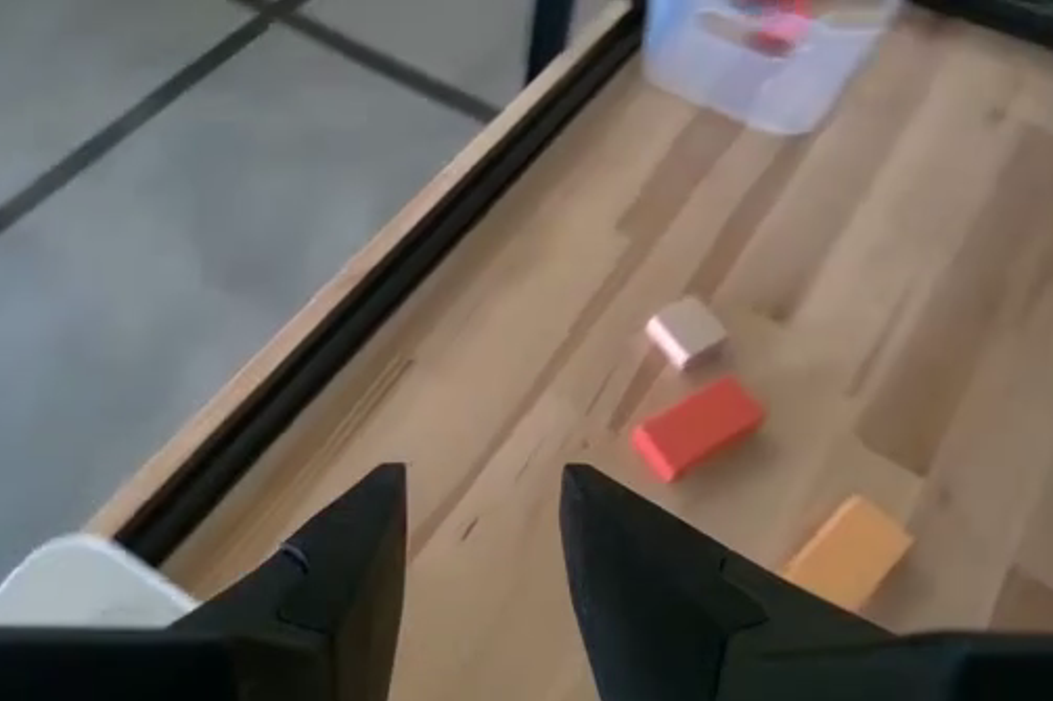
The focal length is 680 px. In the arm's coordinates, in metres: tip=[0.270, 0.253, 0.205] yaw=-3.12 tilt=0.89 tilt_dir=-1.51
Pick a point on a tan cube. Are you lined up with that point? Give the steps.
Tan cube: at (685, 333)
Spot straight below the gripper: (483, 680)
Gap right in the picture ≈ 0.115 m
Gap up in the picture ≈ 0.168 m
Picture right, in the arm's axes = (cos(yaw), sin(yaw)) = (cos(-3.12), sin(-3.12)) = (-1.000, -0.022)
Picture up, in the arm's axes = (-sin(yaw), cos(yaw)) = (0.022, -1.000)
Move = gap right × picture right + gap up × picture up = 0.115 × (-1.000, -0.022) + 0.168 × (0.022, -1.000) = (-0.111, -0.171) m
New position = tip + move = (0.270, 0.253) + (-0.111, -0.171) = (0.159, 0.082) m
Distance to move = √((-0.111)² + (-0.171)²) = 0.204 m
Lined up (within 0.02 m)? 0.204 ≥ 0.02, so no
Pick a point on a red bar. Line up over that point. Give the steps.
Red bar: at (696, 427)
Spot straight below the gripper: (483, 680)
Gap right in the picture ≈ 0.109 m
Gap up in the picture ≈ 0.112 m
Picture right, in the arm's axes = (cos(yaw), sin(yaw)) = (cos(-3.12), sin(-3.12)) = (-1.000, -0.022)
Picture up, in the arm's axes = (-sin(yaw), cos(yaw)) = (0.022, -1.000)
Move = gap right × picture right + gap up × picture up = 0.109 × (-1.000, -0.022) + 0.112 × (0.022, -1.000) = (-0.107, -0.114) m
New position = tip + move = (0.270, 0.253) + (-0.107, -0.114) = (0.163, 0.139) m
Distance to move = √((-0.107)² + (-0.114)²) = 0.156 m
Already lined up (within 0.02 m)? 0.156 ≥ 0.02, so no
